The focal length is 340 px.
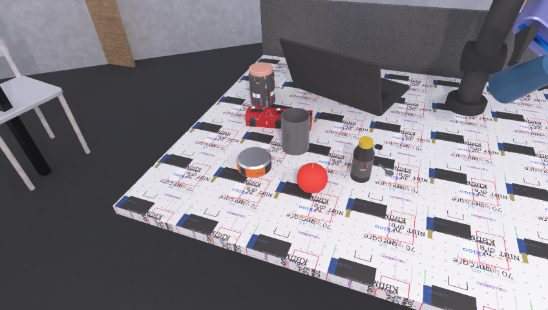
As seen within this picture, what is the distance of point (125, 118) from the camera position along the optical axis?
99.57 inches

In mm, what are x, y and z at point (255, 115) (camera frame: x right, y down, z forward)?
(-52, -113, 958)

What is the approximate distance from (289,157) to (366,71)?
0.998ft

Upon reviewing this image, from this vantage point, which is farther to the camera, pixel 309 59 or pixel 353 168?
pixel 309 59

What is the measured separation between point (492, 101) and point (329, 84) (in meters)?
0.513

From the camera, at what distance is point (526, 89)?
2.022 feet

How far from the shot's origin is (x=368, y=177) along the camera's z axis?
30.77 inches

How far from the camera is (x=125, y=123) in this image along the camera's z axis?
8.137ft

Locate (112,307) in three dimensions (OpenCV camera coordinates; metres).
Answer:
(-0.666, 0.629, 1.391)

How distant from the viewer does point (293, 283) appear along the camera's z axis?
4.734ft

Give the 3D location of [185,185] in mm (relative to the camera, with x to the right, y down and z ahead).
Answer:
(-212, 72, 803)

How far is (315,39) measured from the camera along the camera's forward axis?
4.259ft

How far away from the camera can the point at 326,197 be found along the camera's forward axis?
75.4 centimetres

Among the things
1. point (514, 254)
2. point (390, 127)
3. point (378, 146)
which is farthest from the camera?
point (390, 127)

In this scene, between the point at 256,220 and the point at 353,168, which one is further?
the point at 353,168

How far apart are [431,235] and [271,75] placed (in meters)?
0.615

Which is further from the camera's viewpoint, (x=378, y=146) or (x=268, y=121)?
(x=268, y=121)

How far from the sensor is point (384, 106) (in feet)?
3.353

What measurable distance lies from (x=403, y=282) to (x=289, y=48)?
70.7 cm

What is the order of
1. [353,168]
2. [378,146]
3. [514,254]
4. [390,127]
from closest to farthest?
[514,254] < [353,168] < [378,146] < [390,127]

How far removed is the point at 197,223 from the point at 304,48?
1.879 ft

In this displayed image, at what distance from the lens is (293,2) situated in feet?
4.079

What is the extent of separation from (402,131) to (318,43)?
1.799 feet
